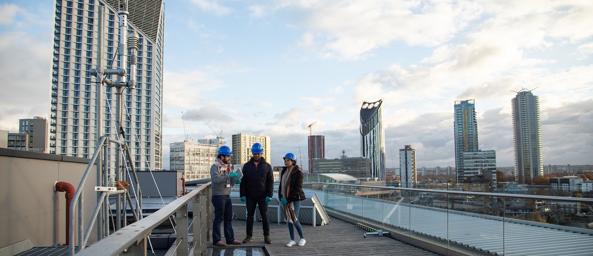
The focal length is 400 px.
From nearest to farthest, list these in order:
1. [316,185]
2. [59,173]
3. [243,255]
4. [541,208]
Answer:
[541,208], [243,255], [59,173], [316,185]

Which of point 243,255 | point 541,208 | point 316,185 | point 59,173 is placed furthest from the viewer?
point 316,185

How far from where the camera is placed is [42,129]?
22.9 metres

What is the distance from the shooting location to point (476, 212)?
576 cm

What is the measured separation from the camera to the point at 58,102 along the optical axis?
3130 inches

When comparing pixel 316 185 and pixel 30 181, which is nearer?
pixel 30 181

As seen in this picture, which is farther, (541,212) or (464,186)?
(464,186)

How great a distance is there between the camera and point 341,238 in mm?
7875

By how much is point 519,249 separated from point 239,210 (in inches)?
277

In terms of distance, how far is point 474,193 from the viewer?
5.76 metres

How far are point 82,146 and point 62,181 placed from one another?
8165cm

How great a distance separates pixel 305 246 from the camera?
7039 millimetres

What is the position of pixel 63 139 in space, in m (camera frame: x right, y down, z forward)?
(-45.21, 2.28, 77.94)

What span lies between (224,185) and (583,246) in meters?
4.87

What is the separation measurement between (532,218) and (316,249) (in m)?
3.25

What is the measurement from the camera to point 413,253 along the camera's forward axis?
6.53m

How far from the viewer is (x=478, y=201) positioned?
18.9 feet

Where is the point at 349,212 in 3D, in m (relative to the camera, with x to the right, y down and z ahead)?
(1.37, 2.16, 10.27)

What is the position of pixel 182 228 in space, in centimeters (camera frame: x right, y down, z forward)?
(-96, 85, 339)

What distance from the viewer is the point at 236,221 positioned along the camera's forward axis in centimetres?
1047

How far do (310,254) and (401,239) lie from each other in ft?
6.82

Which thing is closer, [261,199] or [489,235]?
[489,235]

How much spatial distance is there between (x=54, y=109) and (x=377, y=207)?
86299 mm
